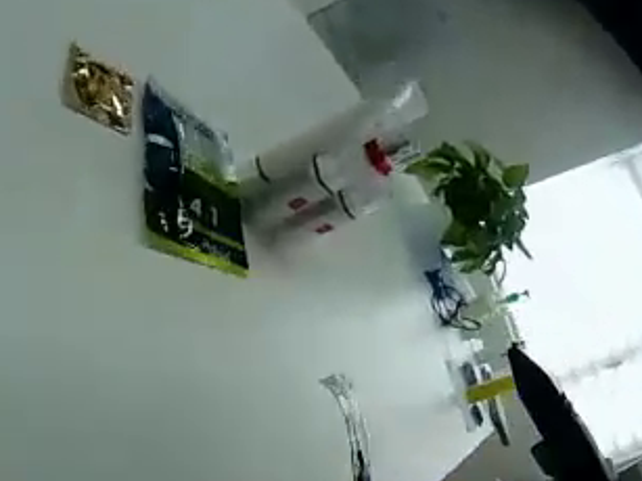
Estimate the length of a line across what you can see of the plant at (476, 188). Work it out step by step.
Physical size: about 33.7 cm
Edges: (456, 145), (507, 253)
Size in pixels = sqrt((507 - 456)^2 + (253 - 145)^2) = 119 px
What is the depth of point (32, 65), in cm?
19.0
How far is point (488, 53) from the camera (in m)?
2.68
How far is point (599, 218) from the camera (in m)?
2.34
